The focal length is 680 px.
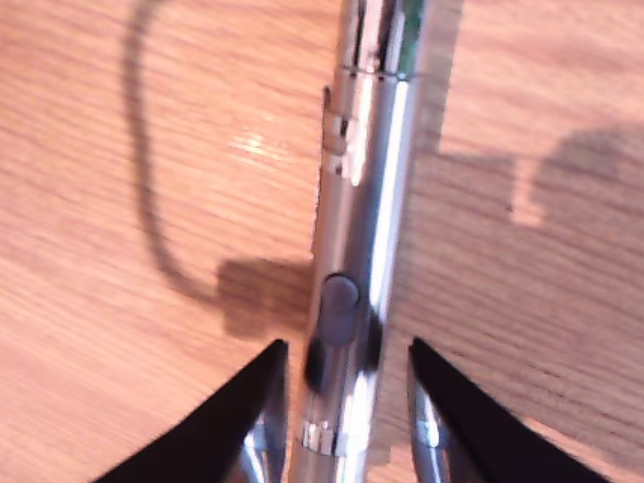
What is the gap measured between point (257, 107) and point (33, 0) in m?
0.051

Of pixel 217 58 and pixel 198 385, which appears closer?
pixel 217 58

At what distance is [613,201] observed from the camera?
0.125 m

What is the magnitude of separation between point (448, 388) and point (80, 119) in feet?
0.305

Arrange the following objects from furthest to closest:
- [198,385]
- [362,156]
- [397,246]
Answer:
1. [198,385]
2. [397,246]
3. [362,156]

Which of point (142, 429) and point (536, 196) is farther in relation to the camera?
point (142, 429)

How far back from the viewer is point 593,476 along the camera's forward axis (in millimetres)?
84

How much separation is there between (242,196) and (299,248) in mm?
16

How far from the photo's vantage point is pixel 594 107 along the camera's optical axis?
121 millimetres

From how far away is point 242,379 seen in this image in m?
0.113

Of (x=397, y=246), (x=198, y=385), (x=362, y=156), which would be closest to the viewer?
(x=362, y=156)

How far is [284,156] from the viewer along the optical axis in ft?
0.449

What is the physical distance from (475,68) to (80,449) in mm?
128

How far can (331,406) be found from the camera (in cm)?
12.9

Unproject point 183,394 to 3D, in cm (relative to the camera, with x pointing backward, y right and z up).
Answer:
(-15.9, -3.2, -3.5)

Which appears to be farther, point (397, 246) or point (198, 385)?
point (198, 385)

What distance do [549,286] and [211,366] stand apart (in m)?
0.075

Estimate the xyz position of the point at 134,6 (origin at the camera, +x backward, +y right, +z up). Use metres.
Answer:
(-0.135, -0.037, 0.046)

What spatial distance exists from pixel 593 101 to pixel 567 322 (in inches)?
1.68

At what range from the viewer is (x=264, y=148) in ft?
0.450

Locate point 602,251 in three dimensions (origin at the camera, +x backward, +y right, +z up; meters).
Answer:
(-0.128, 0.053, -0.002)

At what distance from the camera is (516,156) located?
0.127 m

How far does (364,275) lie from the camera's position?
0.122m
